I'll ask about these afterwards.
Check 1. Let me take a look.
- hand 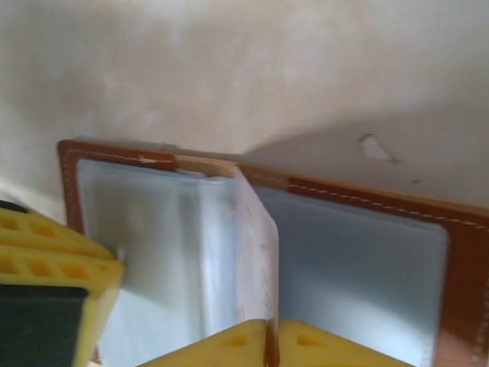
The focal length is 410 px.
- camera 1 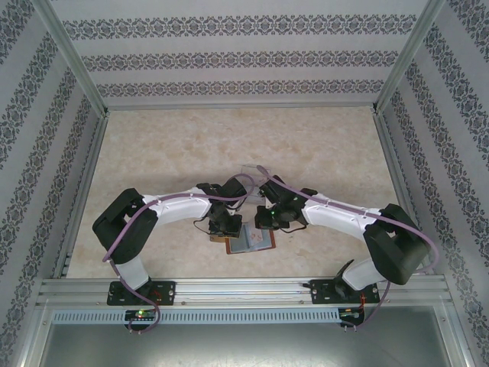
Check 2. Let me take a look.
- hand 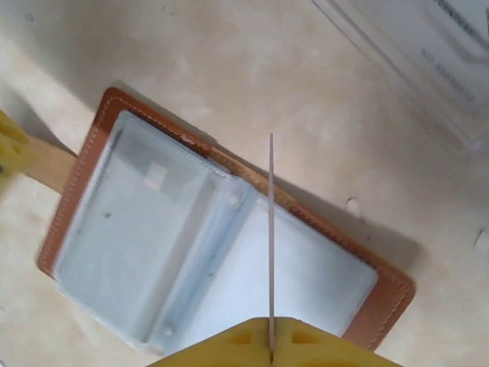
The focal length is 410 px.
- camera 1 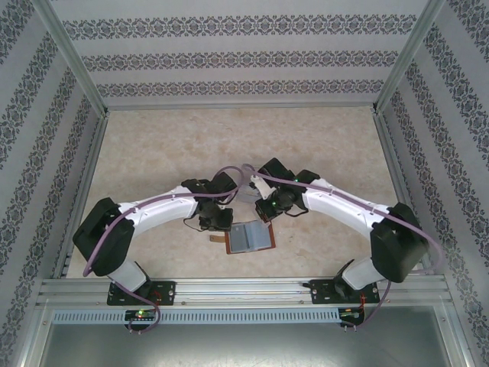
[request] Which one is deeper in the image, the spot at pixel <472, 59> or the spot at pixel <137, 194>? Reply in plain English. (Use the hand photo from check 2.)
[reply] The farther one is the spot at pixel <137, 194>.
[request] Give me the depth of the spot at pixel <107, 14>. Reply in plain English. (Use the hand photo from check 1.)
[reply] It's roughly 14.1cm from the lens.
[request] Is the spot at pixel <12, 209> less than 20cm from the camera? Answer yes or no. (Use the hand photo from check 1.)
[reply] Yes
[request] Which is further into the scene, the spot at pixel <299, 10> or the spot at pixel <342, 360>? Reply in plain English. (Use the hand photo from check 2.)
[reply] The spot at pixel <299, 10> is farther.
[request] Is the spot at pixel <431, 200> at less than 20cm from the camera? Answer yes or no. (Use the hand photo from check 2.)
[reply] Yes
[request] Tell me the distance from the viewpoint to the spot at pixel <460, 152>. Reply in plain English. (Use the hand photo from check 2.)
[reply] Roughly 15.0cm from the viewpoint.
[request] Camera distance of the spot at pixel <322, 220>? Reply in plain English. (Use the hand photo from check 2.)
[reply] Approximately 16.1cm.
